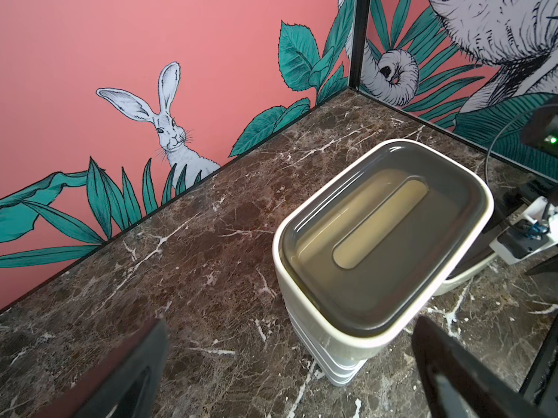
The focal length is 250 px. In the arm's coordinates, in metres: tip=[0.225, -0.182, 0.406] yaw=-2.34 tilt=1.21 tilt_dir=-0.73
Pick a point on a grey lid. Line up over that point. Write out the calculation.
Grey lid: at (380, 237)
Where the gripper would land: (312, 408)
Error right in the image ~ 0.071 m
Error up in the image ~ 0.087 m
Image right, in the arm's axes = (cos(yaw), sin(yaw)) = (cos(-2.34), sin(-2.34)) = (-0.696, -0.718)
Image up, in the arm's axes = (-sin(yaw), cos(yaw)) = (0.718, -0.696)
Move = error right * image right + error up * image up = 0.071 * (-0.696, -0.718) + 0.087 * (0.718, -0.696) = (0.013, -0.112) m
Target = tip + move = (0.225, -0.182) + (0.013, -0.112) = (0.238, -0.294) m
Distance to move = sqrt(0.013**2 + (-0.112)**2) = 0.113 m
Lined up before moving (within 0.02 m)? 0.113 >= 0.02, so no
